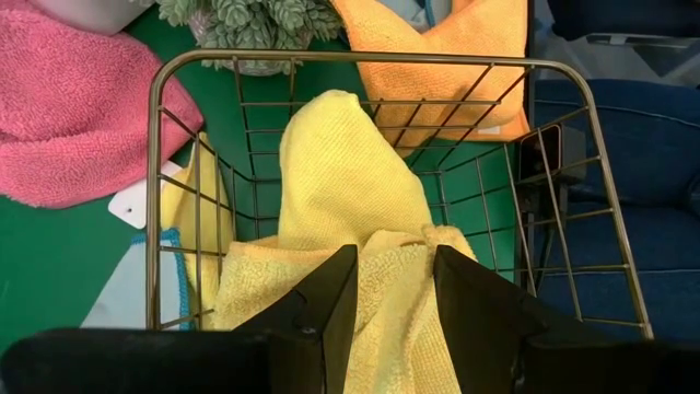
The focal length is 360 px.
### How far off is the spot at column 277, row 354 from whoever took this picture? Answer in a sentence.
In this image, the depth of the spot at column 277, row 354 is roughly 1.5 inches.

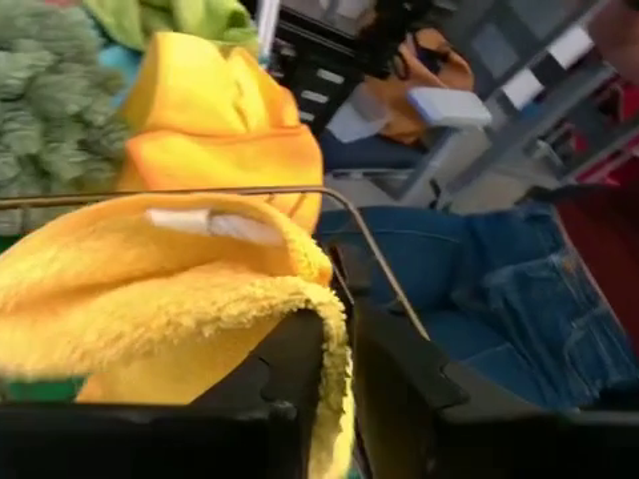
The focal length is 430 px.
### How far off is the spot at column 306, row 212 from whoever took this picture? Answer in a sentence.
In this image, the depth of the spot at column 306, row 212 is roughly 12.1 inches.

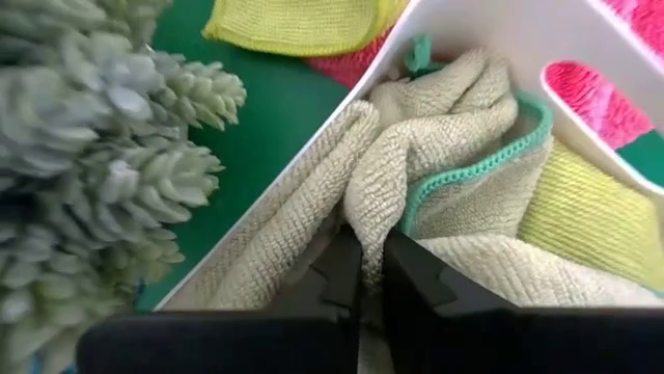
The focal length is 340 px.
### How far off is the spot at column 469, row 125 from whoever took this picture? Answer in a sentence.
In this image, the depth of the spot at column 469, row 125 is roughly 4.0 inches.

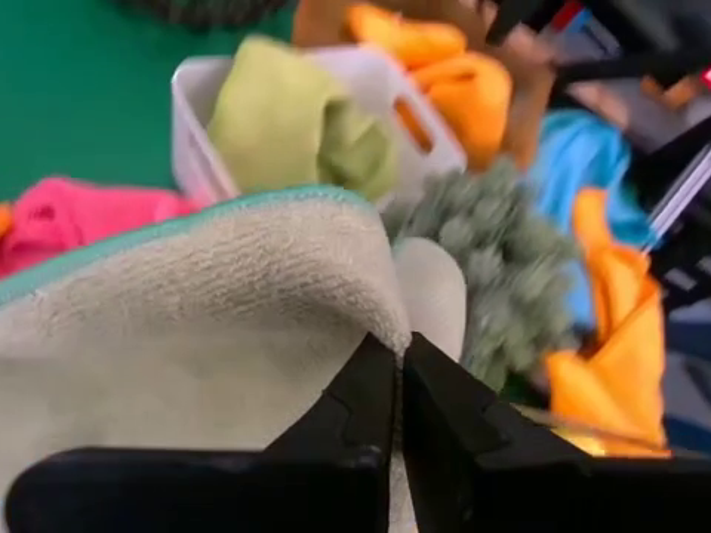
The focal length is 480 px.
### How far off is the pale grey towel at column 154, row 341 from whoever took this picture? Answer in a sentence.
In this image, the depth of the pale grey towel at column 154, row 341 is roughly 4.4 inches.

